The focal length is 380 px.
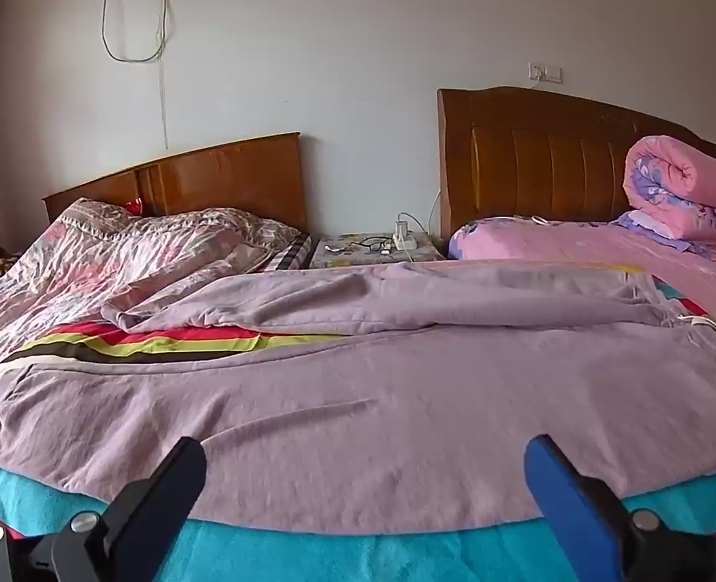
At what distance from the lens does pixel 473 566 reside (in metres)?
0.156

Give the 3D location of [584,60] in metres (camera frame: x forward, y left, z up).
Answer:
(1.428, -1.114, 1.201)

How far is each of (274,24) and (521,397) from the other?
182.6 centimetres

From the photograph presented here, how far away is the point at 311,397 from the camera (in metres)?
0.314

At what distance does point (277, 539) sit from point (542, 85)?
1.973 m

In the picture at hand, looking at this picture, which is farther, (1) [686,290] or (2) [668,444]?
(1) [686,290]

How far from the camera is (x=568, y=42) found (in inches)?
55.26

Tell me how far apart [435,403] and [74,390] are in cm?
36.9

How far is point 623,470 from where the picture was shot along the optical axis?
0.191m

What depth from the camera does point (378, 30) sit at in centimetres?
145.0

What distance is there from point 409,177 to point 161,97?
1.278m

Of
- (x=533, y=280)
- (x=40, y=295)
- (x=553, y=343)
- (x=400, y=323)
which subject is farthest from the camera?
(x=40, y=295)

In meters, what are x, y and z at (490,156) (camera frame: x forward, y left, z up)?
(1.509, -0.555, 0.583)

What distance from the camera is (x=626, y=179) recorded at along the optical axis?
143.1cm

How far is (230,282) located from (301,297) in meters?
0.181

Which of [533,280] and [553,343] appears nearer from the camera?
[553,343]

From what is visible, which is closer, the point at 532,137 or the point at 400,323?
the point at 400,323

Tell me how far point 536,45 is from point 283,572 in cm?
205.6

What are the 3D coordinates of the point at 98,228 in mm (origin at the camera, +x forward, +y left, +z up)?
(1460, 1187, 318)

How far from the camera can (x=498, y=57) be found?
4.827 feet

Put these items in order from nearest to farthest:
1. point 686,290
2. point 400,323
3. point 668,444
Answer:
point 668,444, point 400,323, point 686,290

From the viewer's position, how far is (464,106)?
4.874 feet

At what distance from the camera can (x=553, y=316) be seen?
0.391 meters
